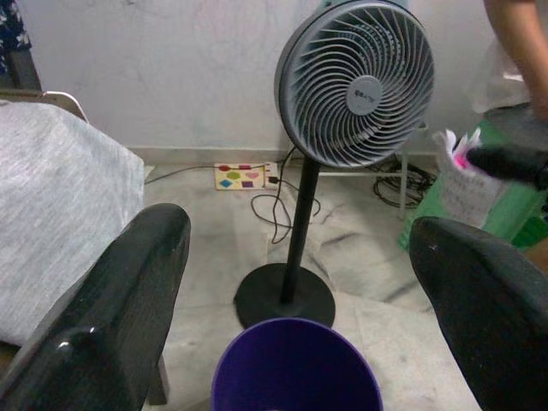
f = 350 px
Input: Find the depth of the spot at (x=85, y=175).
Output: 25.8 cm
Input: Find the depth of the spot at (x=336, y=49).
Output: 50.9 cm
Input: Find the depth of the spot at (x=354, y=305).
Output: 103.1 cm
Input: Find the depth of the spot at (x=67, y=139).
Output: 25.9 cm
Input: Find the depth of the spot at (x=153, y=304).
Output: 7.2 cm
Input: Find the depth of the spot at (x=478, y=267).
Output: 7.1 cm
